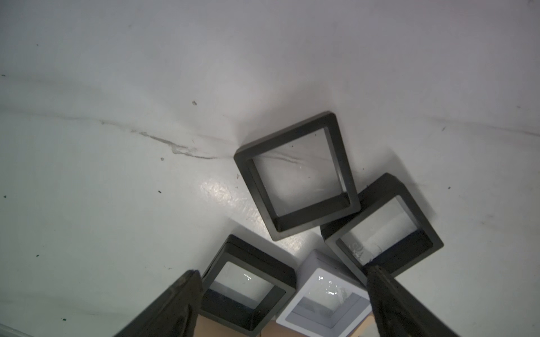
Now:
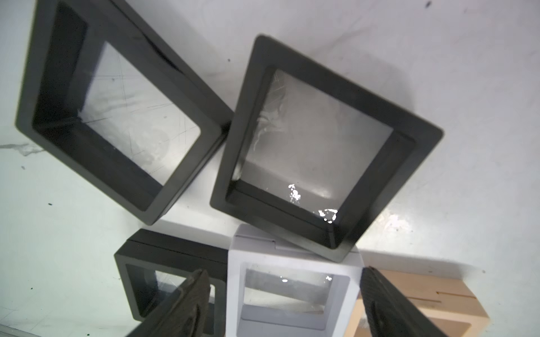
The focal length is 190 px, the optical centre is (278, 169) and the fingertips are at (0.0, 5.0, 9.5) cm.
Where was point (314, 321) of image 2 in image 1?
[327, 321]
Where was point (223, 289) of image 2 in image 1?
[291, 293]
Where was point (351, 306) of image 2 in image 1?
[363, 317]
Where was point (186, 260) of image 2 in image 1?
[270, 270]
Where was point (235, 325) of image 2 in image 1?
[287, 314]
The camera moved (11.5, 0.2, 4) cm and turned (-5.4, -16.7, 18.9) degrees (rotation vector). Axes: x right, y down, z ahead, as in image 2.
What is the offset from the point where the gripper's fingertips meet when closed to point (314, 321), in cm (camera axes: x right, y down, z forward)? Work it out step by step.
Match in image 1: (327, 321)
Lens distortion: small
With the camera's turn undone = (327, 321) rotated by (5.4, 16.7, -18.9) degrees = (437, 281)
Parallax in x = 437 - 314 = 123 px
Pixels from centre = 437 - 278 = 159 px
Depth = (focal length * move right - pixels from centre * move ahead) / parallax = (190 * 11.5 - 159 * 4) / 123 = (2185 - 636) / 123 = 1549 / 123 = 12.6 cm
Right of the camera ≈ 2.4 cm
Down from the camera ≈ 9.6 cm
Offset = (right, down, depth) - fingertips = (2.4, 9.6, 12.6) - (0.0, 5.0, 9.5) = (2.4, 4.6, 3.1) cm
Between the fingers? no
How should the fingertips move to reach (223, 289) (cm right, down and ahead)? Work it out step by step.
Match in image 1: (291, 293)
Lens distortion: small
With the camera's turn undone = (291, 293) rotated by (5.4, 16.7, -18.9) degrees = (386, 259)
Parallax in x = 386 - 223 = 163 px
Pixels from centre = 386 - 278 = 108 px
Depth = (focal length * move right - pixels from centre * move ahead) / parallax = (190 * 11.5 - 108 * 4) / 163 = (2185 - 432) / 163 = 1753 / 163 = 10.8 cm
Right of the camera ≈ -3.1 cm
Down from the camera ≈ 6.5 cm
Offset = (right, down, depth) - fingertips = (-3.1, 6.5, 10.8) - (0.0, 5.0, 9.5) = (-3.1, 1.5, 1.3) cm
Between the fingers? maybe
